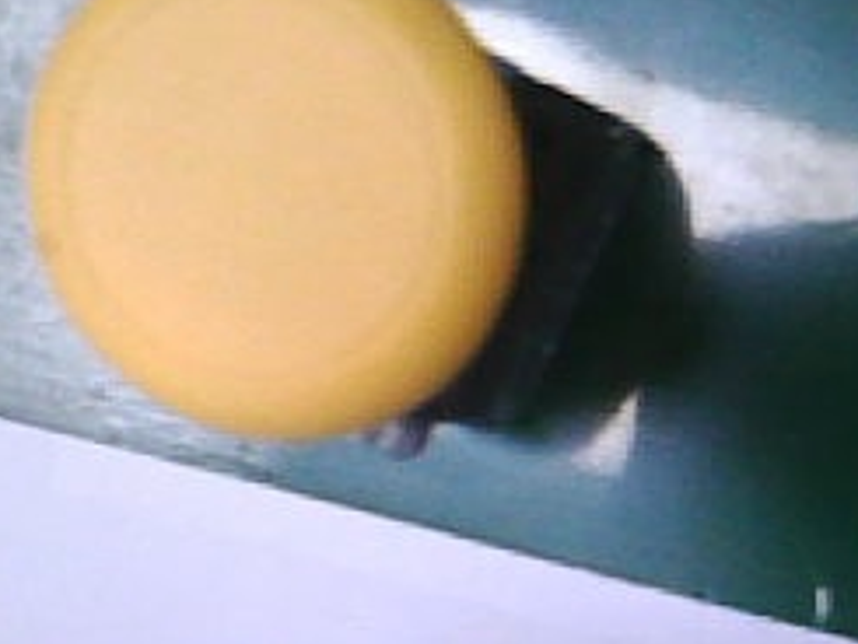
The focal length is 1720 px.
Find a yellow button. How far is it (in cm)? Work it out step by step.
Location: (271, 127)
Endpoints: (29, 178), (523, 178)
Span in the image = 523 - 29 = 494 px
True span ≈ 3.4 cm
Distance = focal length · true span / span in the image = 1720 · 3.4 / 494 = 11.8 cm
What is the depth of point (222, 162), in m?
0.113
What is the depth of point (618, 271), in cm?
20.0
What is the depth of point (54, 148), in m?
0.116
